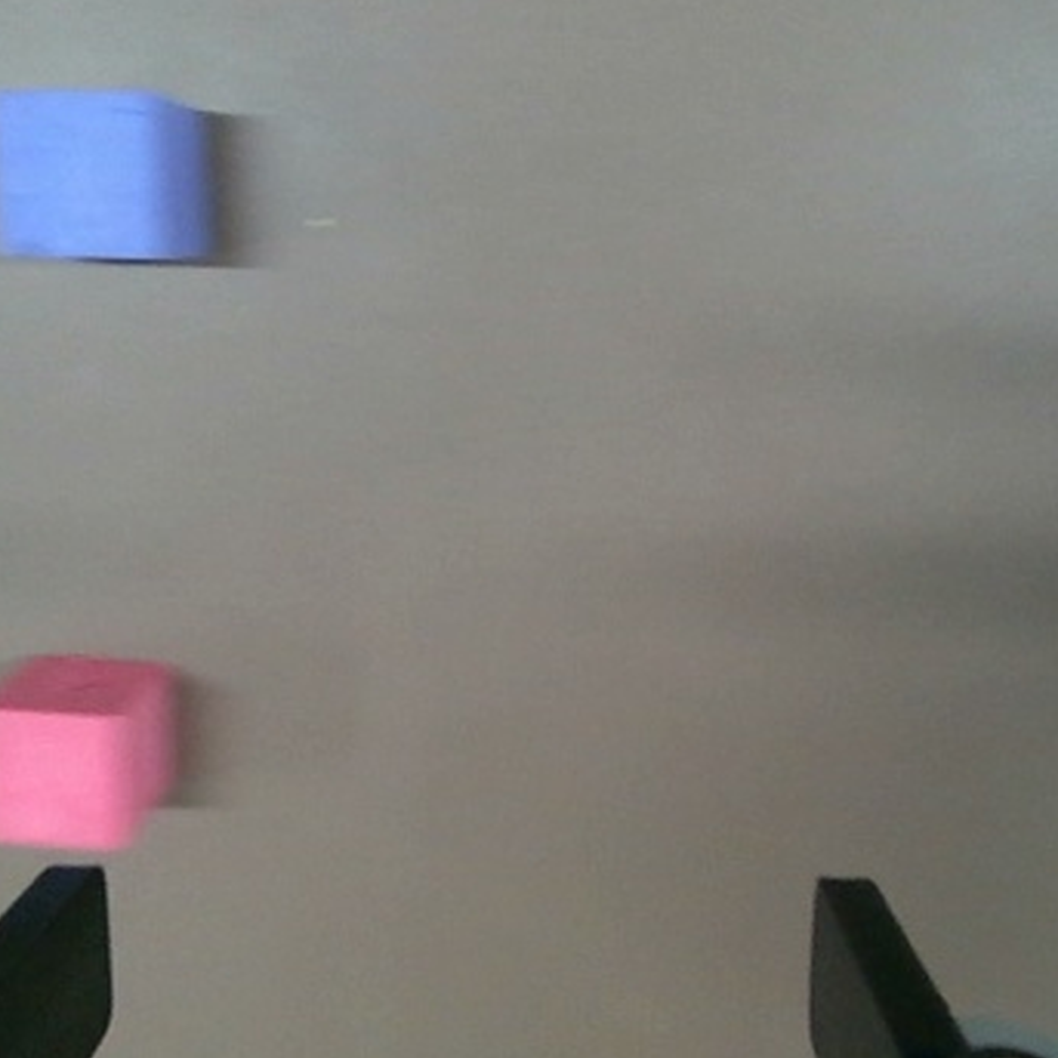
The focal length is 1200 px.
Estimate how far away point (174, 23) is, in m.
0.472
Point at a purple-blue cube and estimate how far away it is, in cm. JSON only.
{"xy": [100, 177], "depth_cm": 42.9}
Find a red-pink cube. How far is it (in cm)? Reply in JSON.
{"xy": [72, 741], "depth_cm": 47.9}
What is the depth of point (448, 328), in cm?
49.8
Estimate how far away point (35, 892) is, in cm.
14.2
